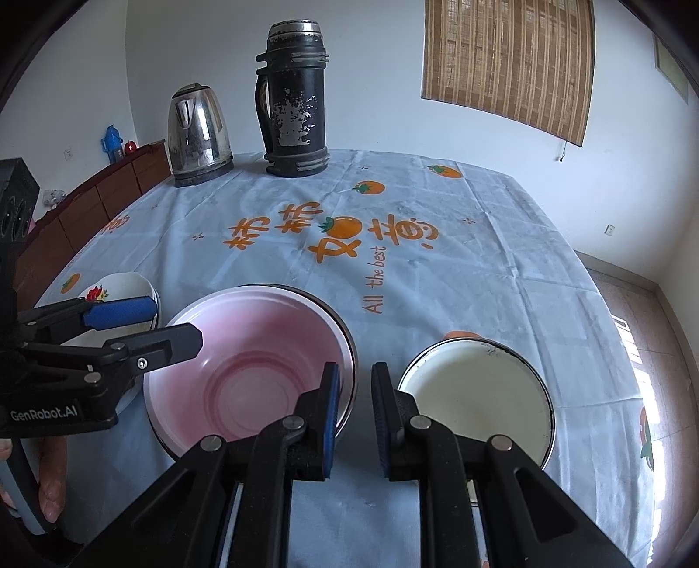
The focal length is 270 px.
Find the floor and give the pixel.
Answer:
[634, 306]

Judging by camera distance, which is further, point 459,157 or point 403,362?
point 459,157

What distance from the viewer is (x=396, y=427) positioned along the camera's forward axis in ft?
0.25

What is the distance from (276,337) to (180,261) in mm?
223

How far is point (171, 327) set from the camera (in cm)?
10.9

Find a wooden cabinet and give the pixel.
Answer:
[88, 205]

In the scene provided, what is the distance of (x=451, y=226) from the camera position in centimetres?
35.3

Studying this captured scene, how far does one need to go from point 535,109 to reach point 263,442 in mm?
1997

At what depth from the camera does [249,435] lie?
146 millimetres

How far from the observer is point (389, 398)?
91mm

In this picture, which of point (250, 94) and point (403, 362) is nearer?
point (403, 362)

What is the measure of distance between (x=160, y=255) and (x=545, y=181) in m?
2.07

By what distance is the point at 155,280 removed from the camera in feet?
0.88

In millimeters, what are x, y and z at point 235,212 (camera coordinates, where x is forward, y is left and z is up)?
(378, 184, 139)

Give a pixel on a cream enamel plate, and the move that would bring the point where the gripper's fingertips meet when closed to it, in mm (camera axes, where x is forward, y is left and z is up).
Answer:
(481, 397), offset (34, -89, -31)

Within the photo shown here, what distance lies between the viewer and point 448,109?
1.25 meters

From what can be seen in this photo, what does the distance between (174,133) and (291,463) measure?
67.4 cm

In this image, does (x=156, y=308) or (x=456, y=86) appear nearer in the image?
(x=156, y=308)

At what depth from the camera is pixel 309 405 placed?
0.09 metres

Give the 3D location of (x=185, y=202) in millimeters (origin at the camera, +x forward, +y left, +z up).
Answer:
(429, 330, 195)
